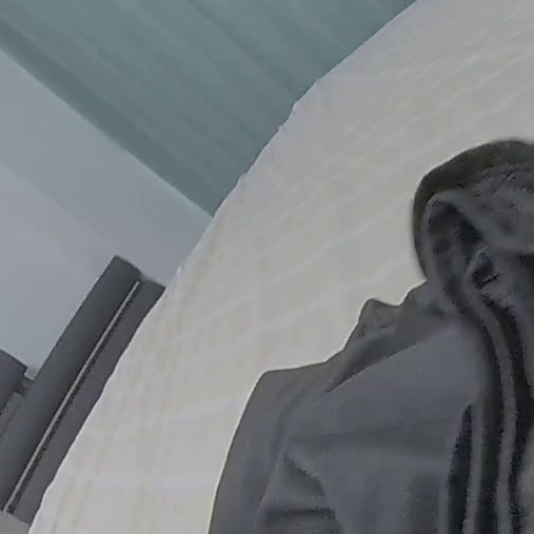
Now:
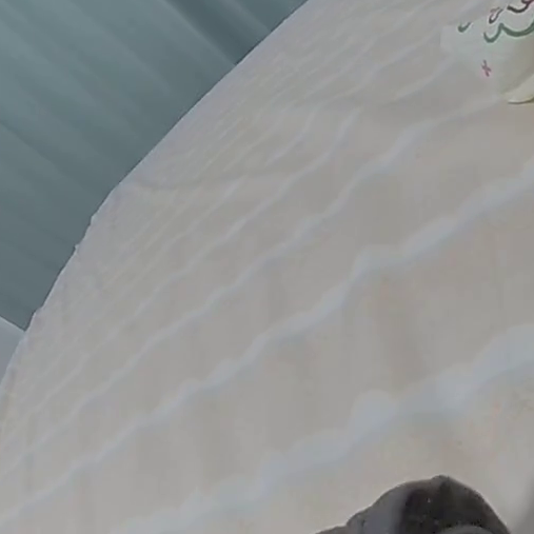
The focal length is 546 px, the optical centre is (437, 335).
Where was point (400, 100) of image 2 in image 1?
out of view
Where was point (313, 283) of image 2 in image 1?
out of view
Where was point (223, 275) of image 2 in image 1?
[483, 104]
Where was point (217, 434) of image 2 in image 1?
hidden
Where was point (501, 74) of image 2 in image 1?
out of view
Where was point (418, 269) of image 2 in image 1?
out of view
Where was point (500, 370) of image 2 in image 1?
out of view
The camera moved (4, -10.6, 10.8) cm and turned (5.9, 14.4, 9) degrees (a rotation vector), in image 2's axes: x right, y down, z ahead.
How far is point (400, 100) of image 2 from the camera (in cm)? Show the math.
In image 1: out of view, so can't triangulate
Depth by eye ≈ 31.5 cm
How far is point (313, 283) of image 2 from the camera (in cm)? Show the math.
In image 1: out of view, so can't triangulate
Depth by eye ≈ 25.9 cm
